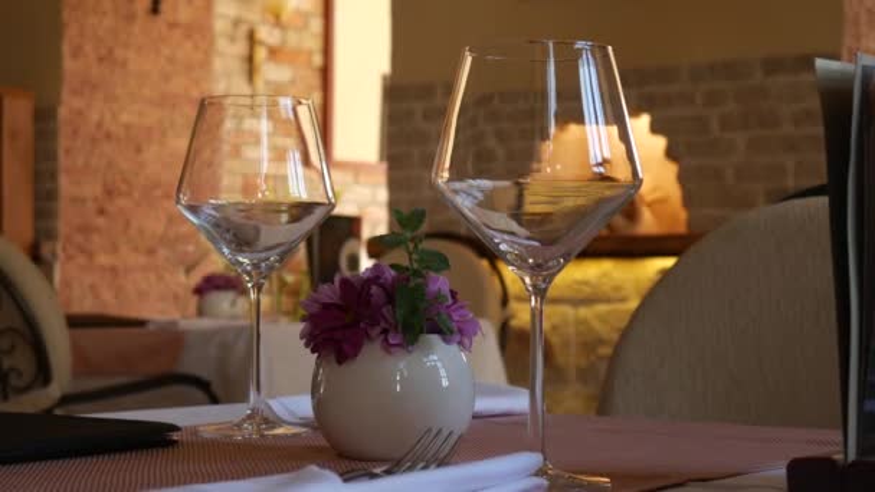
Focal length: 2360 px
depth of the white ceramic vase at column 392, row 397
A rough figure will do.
1279 mm
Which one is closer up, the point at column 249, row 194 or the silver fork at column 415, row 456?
the silver fork at column 415, row 456
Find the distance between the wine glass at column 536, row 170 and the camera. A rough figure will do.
1159 mm
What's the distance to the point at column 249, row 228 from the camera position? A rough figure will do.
1384 mm
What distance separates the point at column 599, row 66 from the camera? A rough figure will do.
1192 mm
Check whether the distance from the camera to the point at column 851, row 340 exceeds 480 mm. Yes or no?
yes
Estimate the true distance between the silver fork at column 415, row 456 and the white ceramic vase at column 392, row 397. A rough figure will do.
103 mm
